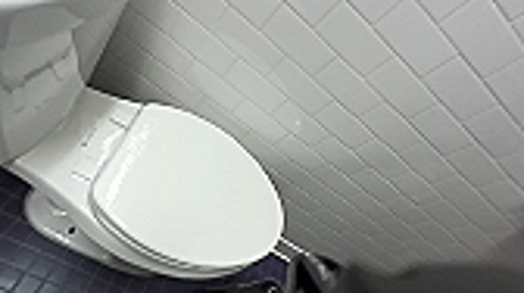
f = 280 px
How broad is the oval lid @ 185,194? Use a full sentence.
The width across the oval lid @ 185,194 works out to 408 mm.
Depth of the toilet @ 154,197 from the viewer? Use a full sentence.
The scene depth at the toilet @ 154,197 is 557 mm.
